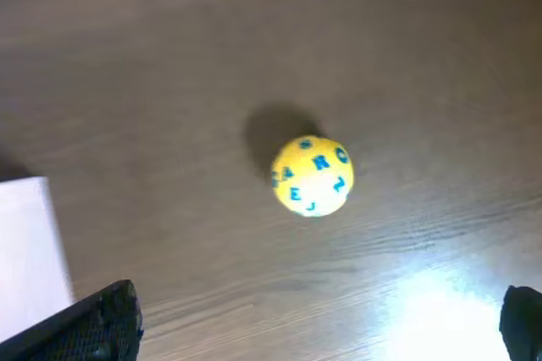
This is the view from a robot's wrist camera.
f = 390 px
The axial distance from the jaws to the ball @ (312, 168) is 19.0 centimeters.
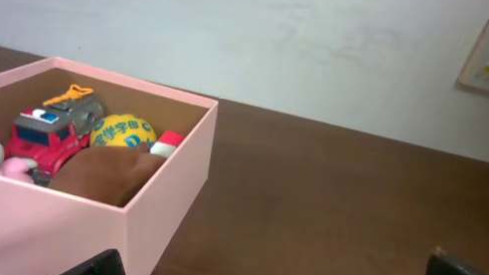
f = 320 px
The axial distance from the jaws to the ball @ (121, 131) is 23.0 centimeters.
